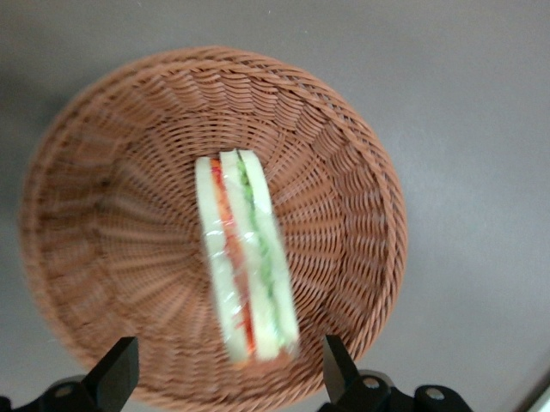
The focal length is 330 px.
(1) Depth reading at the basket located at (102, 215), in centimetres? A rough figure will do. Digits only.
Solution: 28
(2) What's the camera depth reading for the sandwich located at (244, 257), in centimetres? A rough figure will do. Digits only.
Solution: 21
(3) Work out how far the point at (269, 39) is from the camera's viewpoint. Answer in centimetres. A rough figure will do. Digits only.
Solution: 27
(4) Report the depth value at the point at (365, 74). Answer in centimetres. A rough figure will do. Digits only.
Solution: 28
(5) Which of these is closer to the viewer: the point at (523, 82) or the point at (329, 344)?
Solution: point at (329, 344)
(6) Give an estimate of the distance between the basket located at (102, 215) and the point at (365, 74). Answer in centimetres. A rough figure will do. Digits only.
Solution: 25
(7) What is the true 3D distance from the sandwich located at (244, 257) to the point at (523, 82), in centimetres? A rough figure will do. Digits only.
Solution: 28
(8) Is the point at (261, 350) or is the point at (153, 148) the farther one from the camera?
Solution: point at (153, 148)
